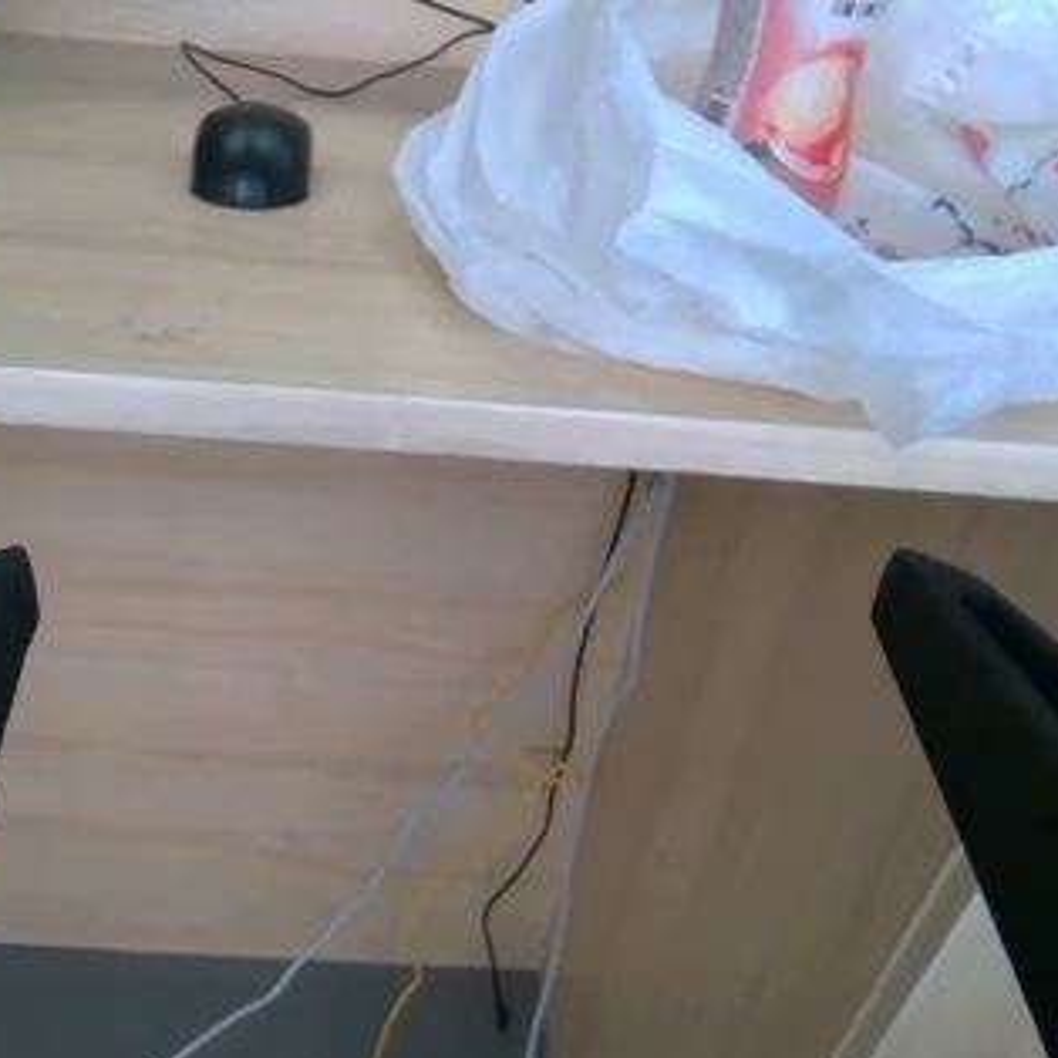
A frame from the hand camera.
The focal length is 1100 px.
**Question:** How wide do my fingers need to spread to hold the mouse?
**Answer:** 48 millimetres.

**Question:** Compute the depth of the bag in camera coordinates.
**Answer:** 300 millimetres.

**Question:** Estimate depth: the mouse.
**Answer:** 456 millimetres.

